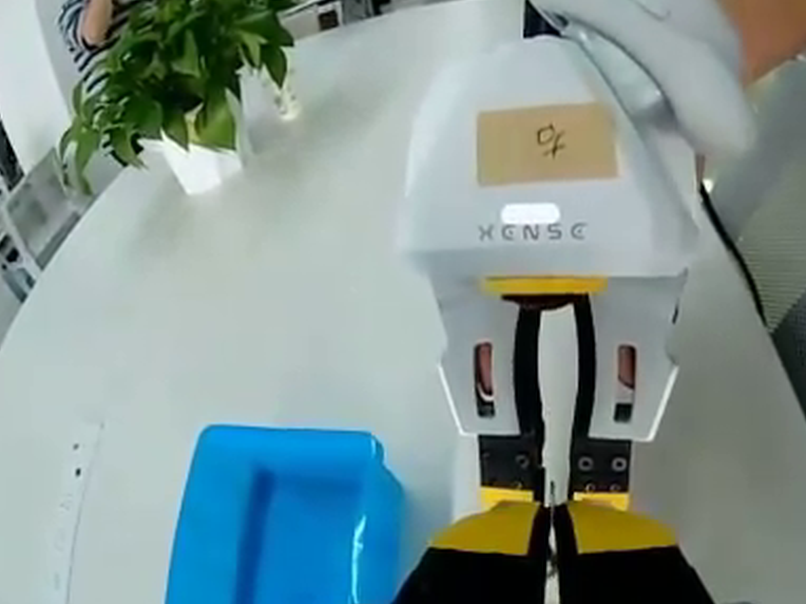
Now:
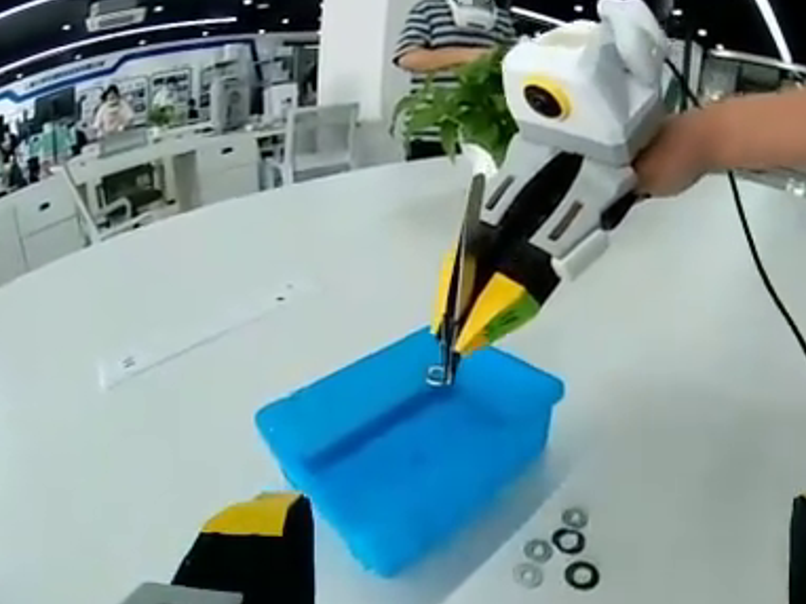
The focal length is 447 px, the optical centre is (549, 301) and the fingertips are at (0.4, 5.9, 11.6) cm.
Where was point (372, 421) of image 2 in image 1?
[236, 582]
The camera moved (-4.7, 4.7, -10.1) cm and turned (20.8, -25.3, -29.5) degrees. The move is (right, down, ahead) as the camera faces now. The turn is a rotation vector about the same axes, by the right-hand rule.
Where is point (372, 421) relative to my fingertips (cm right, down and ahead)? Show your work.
In image 1: (236, 582)
Lens distortion: significant, but it mostly cancels in the depth
With the camera's turn undone = (236, 582) rotated by (-20.8, 25.3, 29.5) degrees = (303, 588)
Disparity in y = 588 - 421 = 167 px
Pixels from centre = 588 - 301 = 287 px
Depth = (focal length · move down - pixels from centre · move ahead) / disparity = (447 · 4.7 - 287 · (-10.1)) / 167 = (2100.9 - (-2898.7)) / 167 = 4999.6 / 167 = 29.9 cm
Right of the camera ≈ -12.9 cm
Down from the camera ≈ 8.8 cm
From the fingertips = (right, down, depth) - fingertips = (-12.9, 8.8, 29.9) - (0.4, 5.9, 11.6) = (-13.3, 2.9, 18.3) cm
Between the fingers? no
